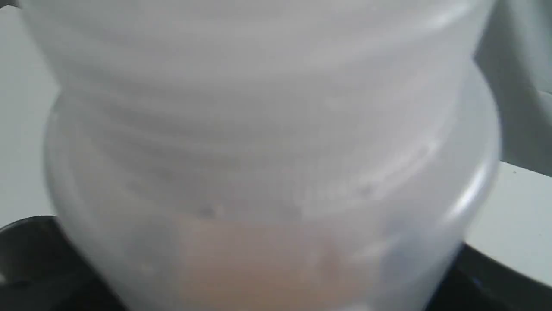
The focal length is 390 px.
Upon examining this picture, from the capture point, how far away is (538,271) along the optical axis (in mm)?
392

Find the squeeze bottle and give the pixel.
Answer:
(267, 172)

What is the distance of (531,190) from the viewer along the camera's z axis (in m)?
0.467

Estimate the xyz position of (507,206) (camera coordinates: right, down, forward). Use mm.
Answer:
(267, 69, 449)

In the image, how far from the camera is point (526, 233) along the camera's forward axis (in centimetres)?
42.2

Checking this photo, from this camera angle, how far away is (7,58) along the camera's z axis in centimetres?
65.7

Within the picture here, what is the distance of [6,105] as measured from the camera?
571 millimetres

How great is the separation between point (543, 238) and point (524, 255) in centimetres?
3.5

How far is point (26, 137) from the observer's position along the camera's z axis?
524 millimetres

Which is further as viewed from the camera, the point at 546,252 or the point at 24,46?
the point at 24,46

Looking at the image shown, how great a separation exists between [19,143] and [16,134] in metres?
0.019

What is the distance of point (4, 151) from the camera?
0.505 meters

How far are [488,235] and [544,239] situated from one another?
0.058 meters

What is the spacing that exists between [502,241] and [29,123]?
61.7 centimetres

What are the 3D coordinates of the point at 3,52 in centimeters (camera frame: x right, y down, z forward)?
(-47.5, -16.4, 67.2)

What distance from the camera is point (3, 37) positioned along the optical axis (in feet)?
2.317
